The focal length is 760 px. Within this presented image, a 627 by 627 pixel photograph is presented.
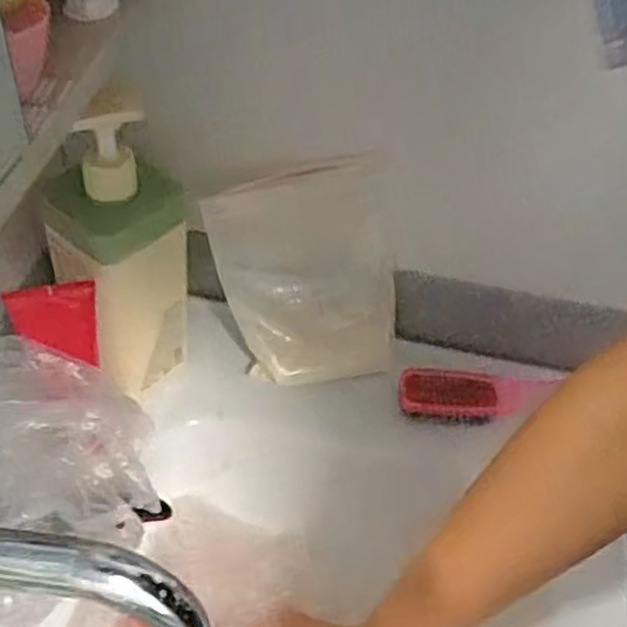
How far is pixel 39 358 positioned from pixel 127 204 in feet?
0.383

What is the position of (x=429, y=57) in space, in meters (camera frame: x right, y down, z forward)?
(0.067, -0.153, 0.510)

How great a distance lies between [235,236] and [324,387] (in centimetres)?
14.6

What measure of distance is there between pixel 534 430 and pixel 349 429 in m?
0.227

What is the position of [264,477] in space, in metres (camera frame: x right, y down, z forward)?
(-0.040, 0.135, 0.615)

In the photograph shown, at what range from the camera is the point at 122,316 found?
53.2 centimetres

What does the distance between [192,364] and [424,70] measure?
0.272 meters

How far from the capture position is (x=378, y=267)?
612 millimetres

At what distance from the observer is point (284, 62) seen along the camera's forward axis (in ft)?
1.588

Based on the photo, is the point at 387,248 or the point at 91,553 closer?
the point at 91,553

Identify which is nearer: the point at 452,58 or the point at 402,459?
the point at 452,58

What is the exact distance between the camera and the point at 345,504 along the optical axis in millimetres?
614

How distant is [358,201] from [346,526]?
252 mm

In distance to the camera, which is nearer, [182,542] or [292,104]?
[292,104]

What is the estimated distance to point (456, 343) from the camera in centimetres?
66.3

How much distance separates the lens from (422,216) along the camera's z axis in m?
0.591

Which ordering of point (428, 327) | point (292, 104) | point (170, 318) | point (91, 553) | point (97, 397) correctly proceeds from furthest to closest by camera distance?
point (428, 327), point (170, 318), point (292, 104), point (97, 397), point (91, 553)

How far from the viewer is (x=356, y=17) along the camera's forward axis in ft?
1.548

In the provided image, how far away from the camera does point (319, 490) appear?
615 mm

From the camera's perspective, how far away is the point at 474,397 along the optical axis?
0.614 metres

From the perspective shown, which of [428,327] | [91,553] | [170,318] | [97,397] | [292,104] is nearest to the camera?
[91,553]

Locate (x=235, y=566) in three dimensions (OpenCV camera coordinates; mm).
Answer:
(-62, 203, 590)

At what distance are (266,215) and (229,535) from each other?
253 mm
